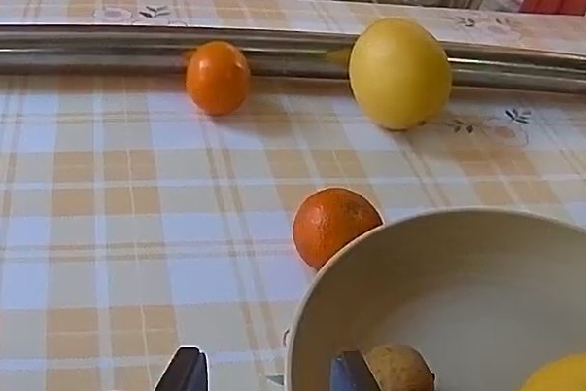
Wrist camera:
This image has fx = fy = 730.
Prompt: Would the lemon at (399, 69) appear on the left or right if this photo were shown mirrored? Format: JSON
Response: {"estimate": "left"}

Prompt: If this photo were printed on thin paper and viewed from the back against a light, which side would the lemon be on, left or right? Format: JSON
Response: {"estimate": "left"}

